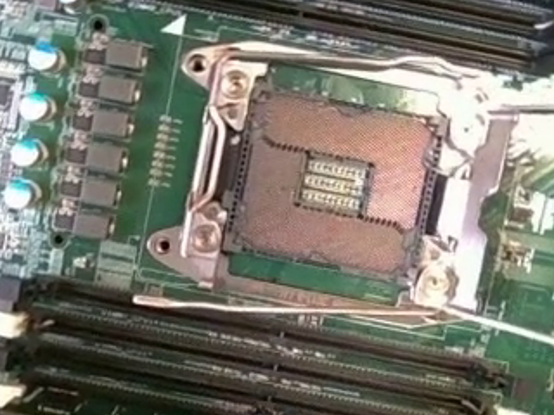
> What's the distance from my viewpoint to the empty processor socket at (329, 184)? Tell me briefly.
That's 0.209 m.
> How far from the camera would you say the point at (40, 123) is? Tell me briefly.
0.203 m or so.
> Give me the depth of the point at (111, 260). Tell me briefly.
0.205 m.
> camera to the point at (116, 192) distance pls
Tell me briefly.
It's roughly 0.200 m from the lens.
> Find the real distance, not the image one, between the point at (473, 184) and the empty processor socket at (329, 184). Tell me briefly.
approx 0.042 m
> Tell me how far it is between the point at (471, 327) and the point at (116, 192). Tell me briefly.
The distance is about 0.115 m.
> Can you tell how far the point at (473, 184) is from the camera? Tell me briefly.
About 0.204 m from the camera.
